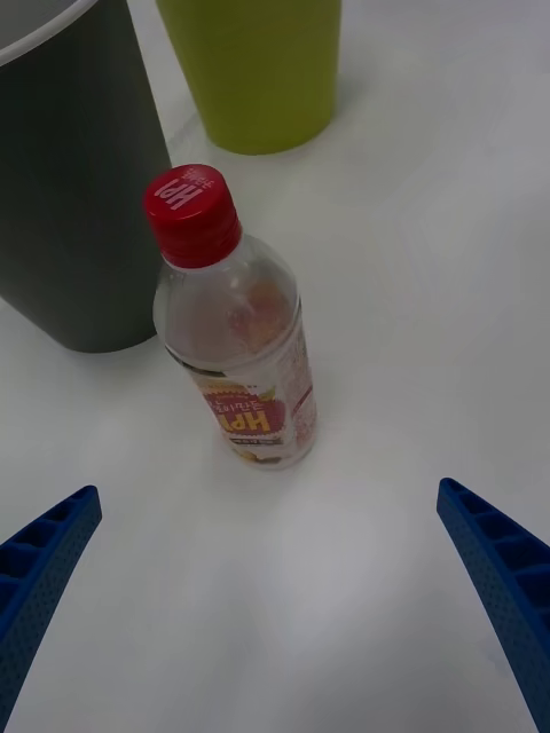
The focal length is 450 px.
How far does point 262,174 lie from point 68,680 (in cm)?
46.1

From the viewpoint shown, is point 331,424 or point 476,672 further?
point 331,424

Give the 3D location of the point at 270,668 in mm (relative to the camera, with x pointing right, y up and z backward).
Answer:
(-1, -176, -262)

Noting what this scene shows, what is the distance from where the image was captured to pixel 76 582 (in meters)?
0.30

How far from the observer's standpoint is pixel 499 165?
16.82 inches

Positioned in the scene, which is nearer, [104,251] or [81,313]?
[104,251]

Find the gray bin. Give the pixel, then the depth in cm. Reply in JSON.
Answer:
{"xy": [62, 184], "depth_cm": 24.6}

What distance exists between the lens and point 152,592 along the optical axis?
292 millimetres

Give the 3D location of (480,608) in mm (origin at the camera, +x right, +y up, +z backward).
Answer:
(121, -140, -260)

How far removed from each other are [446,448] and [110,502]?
24.1 cm

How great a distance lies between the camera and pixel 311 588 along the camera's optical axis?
0.916 ft

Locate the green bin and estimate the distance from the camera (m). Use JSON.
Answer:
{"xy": [254, 62], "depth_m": 0.406}

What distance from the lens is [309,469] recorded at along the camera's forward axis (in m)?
0.32

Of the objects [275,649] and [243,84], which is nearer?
[275,649]

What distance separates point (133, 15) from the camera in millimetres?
703

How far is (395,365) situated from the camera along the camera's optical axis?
1.125ft

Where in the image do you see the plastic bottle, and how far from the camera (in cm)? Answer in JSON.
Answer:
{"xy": [236, 328], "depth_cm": 18.5}

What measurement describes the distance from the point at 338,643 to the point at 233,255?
0.23 m

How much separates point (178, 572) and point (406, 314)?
25.5 cm

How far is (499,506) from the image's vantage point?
285 millimetres
